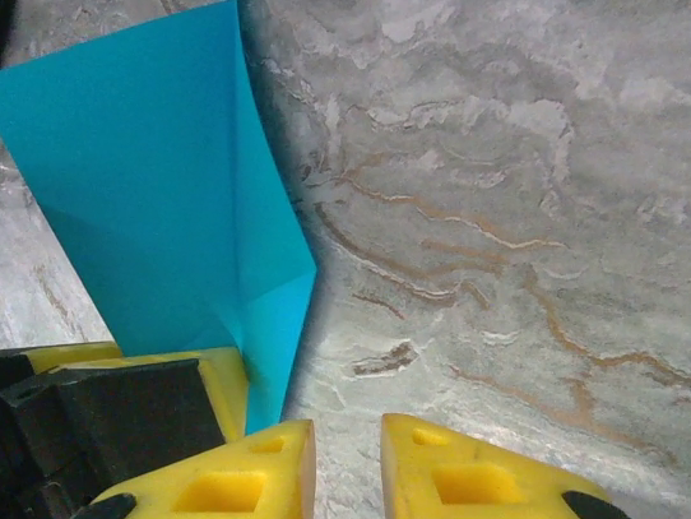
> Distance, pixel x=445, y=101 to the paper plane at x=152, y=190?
101 mm.
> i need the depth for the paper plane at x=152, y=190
164 mm.
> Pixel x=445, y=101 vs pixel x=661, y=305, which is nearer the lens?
Pixel x=661, y=305.
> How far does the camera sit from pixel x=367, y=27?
130 mm.
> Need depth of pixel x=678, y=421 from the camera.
91 mm.
